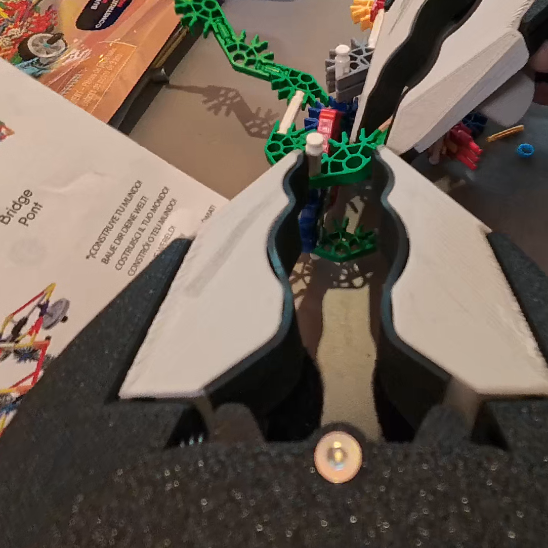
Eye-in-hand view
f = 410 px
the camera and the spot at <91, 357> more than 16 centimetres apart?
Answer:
No
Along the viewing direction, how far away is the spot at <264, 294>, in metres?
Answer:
0.083 metres
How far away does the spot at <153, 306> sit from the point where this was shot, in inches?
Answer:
3.3 inches
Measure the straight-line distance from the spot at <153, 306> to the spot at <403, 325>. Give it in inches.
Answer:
1.8 inches
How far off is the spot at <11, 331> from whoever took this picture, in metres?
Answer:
0.109 metres
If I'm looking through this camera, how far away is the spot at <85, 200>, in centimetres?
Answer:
11.8 centimetres
